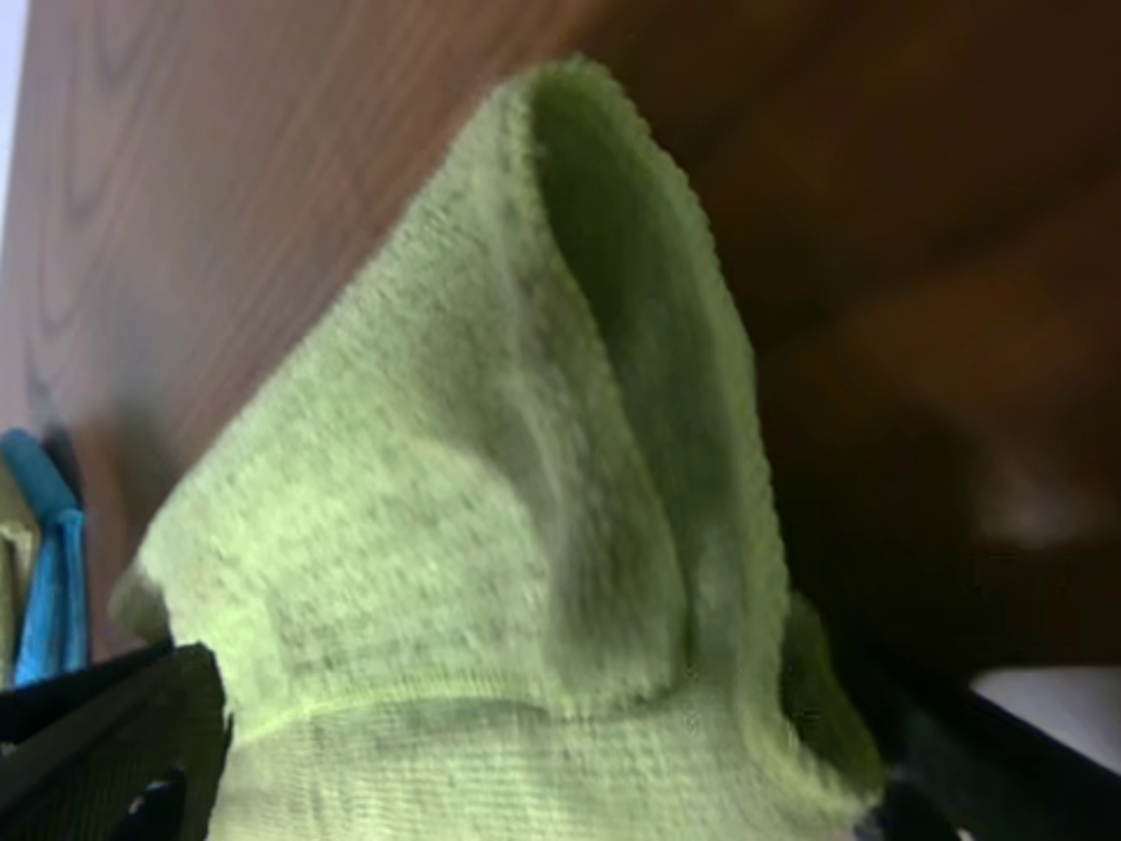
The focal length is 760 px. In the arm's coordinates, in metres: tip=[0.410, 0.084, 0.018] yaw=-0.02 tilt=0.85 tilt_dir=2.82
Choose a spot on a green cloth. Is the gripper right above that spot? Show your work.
Green cloth: pixel (461, 552)
Going straight down, the gripper lands at: (568, 667)
Error right in the image ≈ -0.028 m
Error up in the image ≈ 0.006 m
Image right, in the arm's axes = (cos(yaw), sin(yaw)) = (cos(-0.02), sin(-0.02)) = (1.000, -0.020)
Image up, in the arm's axes = (-sin(yaw), cos(yaw)) = (0.020, 1.000)
Move = error right × image right + error up × image up = -0.028 × (1.000, -0.020) + 0.006 × (0.020, 1.000) = (-0.028, 0.007) m
New position = tip + move = (0.410, 0.084) + (-0.028, 0.007) = (0.382, 0.091) m
Distance to move = √((-0.028)² + 0.007²) = 0.029 m
Lined up (within 0.02 m)? 0.029 ≥ 0.02, so no
